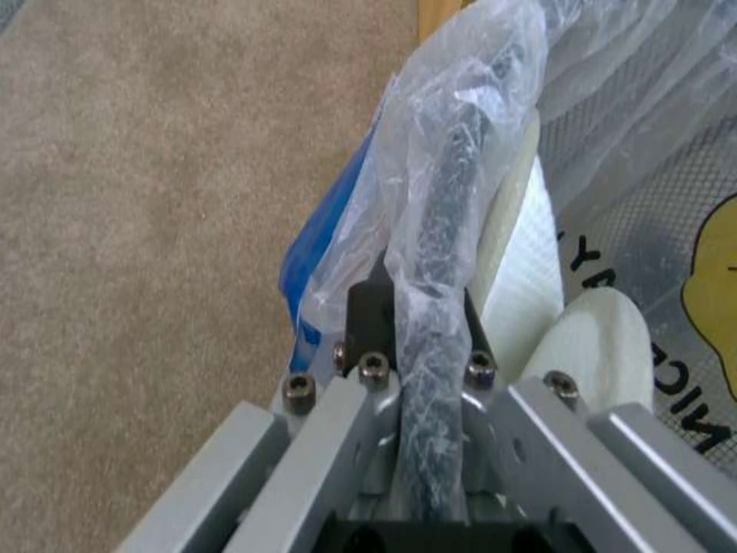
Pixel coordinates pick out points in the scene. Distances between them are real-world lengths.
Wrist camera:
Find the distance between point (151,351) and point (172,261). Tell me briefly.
Looks like 7.3cm.
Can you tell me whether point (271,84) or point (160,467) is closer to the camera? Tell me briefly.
Point (160,467), it seems.
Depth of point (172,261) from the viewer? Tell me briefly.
Depth: 37.7cm.
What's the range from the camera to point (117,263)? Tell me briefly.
Looks like 36.8cm.
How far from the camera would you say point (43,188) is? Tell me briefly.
I'd estimate 38.9cm.
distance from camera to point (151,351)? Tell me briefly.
Close to 33.9cm.
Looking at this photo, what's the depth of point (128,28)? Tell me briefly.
50.2cm from the camera.
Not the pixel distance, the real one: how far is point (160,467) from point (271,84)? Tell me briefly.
Approximately 36.8cm.
